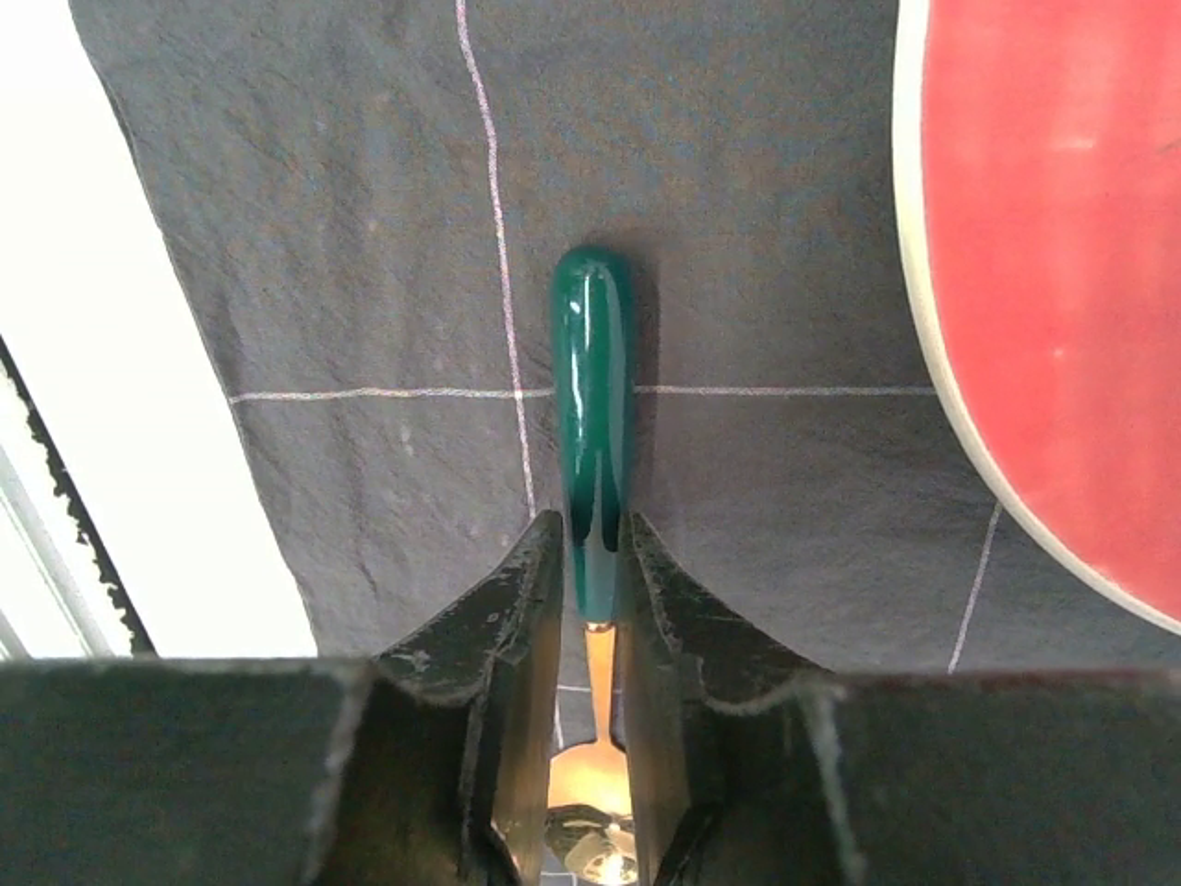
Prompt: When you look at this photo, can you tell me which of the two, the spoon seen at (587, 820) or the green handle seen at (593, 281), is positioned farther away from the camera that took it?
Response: the spoon

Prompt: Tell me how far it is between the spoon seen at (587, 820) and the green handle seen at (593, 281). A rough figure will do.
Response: 16 cm

